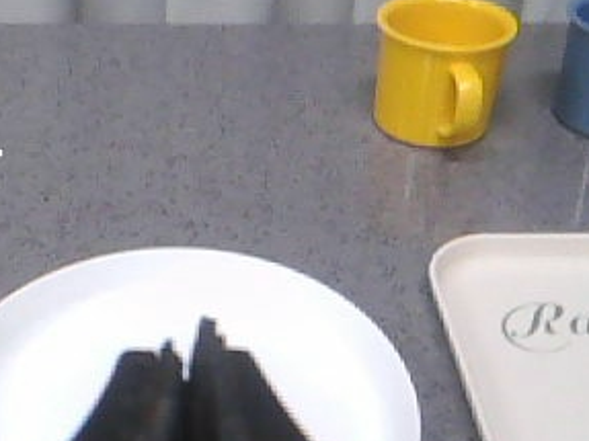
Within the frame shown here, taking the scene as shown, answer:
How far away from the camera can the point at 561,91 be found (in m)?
0.631

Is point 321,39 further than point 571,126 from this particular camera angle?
Yes

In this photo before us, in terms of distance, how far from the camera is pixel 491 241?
0.497m

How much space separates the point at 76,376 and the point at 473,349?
17.0cm

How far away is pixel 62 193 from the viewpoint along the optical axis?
1.758ft

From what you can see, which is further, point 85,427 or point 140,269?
point 140,269

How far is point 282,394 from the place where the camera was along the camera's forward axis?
1.387 ft

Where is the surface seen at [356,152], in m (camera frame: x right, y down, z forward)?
(0.035, -0.039, 0.587)

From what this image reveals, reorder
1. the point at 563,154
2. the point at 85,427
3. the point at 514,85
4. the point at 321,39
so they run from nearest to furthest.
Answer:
the point at 85,427, the point at 563,154, the point at 514,85, the point at 321,39

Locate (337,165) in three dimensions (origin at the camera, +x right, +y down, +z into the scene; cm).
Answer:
(2.4, -3.1, 57.3)

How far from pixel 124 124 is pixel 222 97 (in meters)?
0.069

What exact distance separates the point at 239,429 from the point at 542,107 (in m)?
0.575

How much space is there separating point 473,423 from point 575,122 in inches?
10.48

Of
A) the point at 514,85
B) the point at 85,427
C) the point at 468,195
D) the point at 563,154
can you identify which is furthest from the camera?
the point at 514,85

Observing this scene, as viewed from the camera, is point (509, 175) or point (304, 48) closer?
point (509, 175)

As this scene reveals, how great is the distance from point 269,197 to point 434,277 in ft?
0.368

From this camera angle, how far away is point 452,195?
55.2 cm

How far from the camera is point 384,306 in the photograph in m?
0.471

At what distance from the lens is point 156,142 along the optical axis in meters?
0.586

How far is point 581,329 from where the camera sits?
1.515ft

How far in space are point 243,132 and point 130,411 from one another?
50.4cm

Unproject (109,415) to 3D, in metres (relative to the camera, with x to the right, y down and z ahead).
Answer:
(-0.019, 0.020, 0.101)

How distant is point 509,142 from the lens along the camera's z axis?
0.603m
